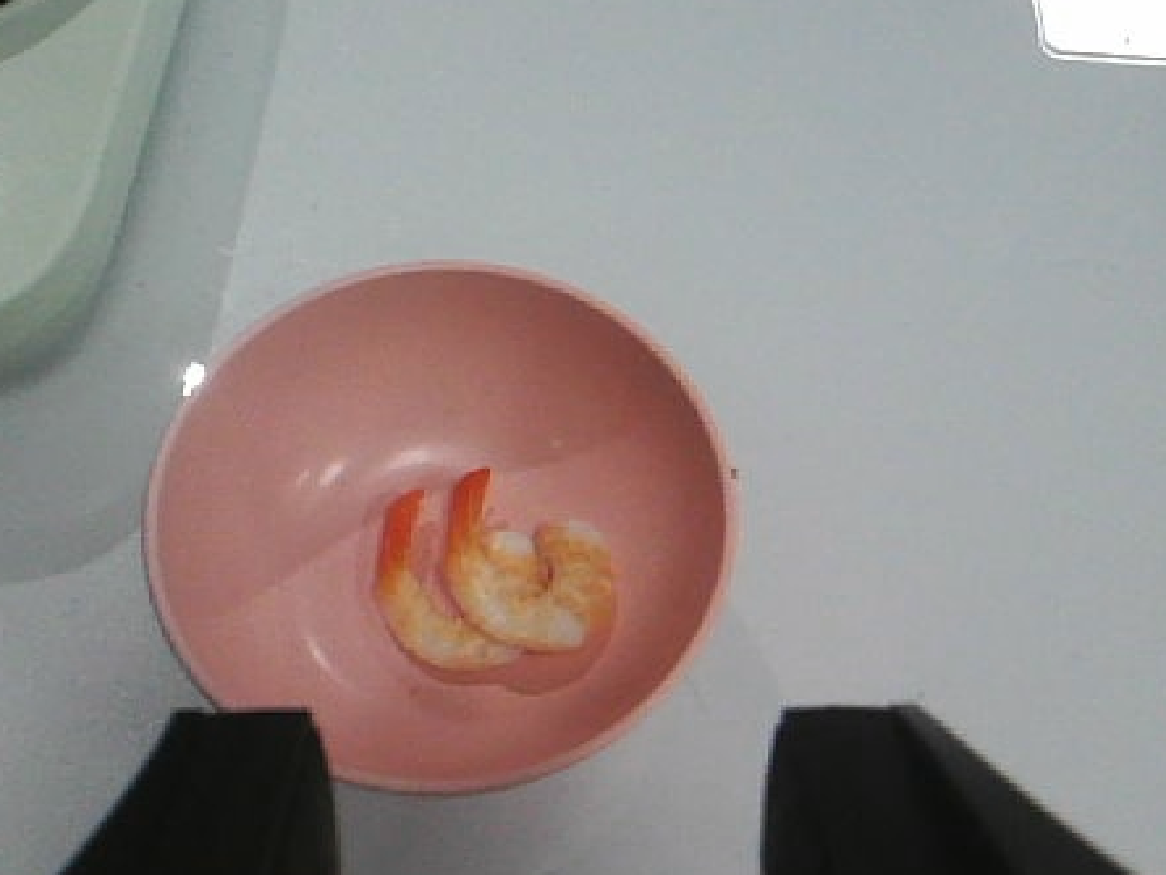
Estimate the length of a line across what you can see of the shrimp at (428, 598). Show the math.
Real size ≈ 4.8 cm
Endpoints: (383, 521), (471, 670)
Apparent size = √((471 - 383)² + (670 - 521)²) = 173 px
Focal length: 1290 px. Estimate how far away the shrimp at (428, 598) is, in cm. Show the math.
Distance from the camera = focal length × real size / apparent size = 1290 × 4.8 / 173 = 35.8 cm
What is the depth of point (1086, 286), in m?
0.40
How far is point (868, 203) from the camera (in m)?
0.41
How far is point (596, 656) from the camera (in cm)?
32.7
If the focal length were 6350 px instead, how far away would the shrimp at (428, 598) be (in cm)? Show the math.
Distance from the camera = focal length × real size / apparent size = 6350 × 4.8 / 173 = 176.2 cm
